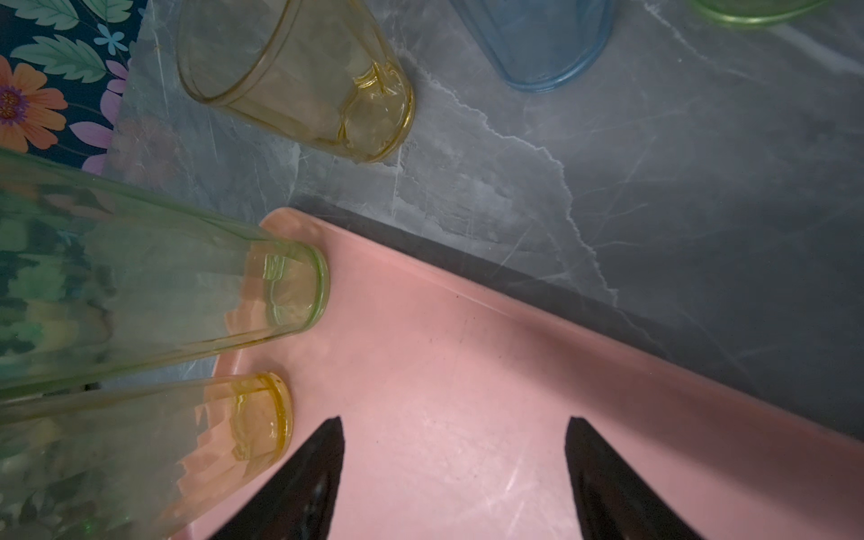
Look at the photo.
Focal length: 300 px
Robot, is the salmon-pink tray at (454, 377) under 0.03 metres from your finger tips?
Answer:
no
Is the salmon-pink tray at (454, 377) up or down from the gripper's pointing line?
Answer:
down
